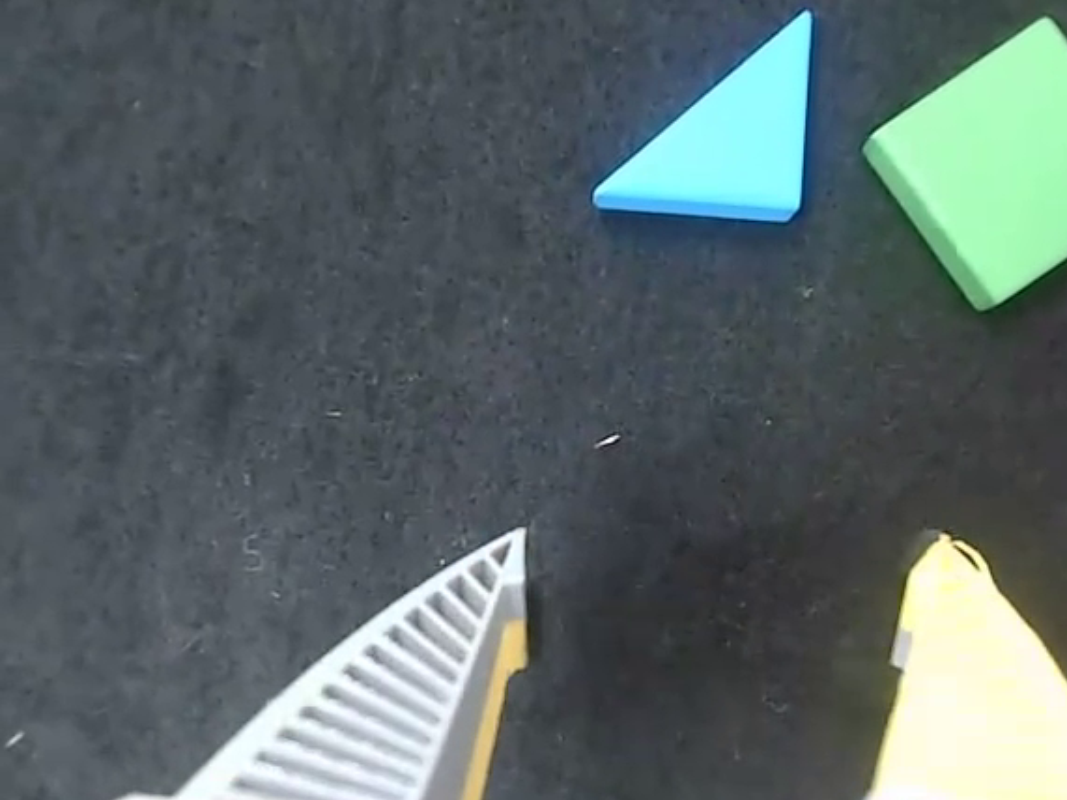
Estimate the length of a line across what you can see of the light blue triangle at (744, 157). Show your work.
True size ≈ 2.5 cm
Edge pixels: (696, 101), (794, 216)
Size in pixels = √((794 − 696)² + (216 − 101)²) = 151 px
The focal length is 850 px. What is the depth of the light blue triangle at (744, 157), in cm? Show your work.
Distance from the camera = focal length × true size / size in pixels = 850 × 2.5 / 151 = 14.1 cm
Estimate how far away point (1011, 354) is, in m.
0.145
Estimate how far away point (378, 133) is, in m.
0.151
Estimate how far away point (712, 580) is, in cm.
14.6
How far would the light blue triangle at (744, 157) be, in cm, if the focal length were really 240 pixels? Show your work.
Distance from the camera = focal length × true size / size in pixels = 240 × 2.5 / 151 = 4.0 cm
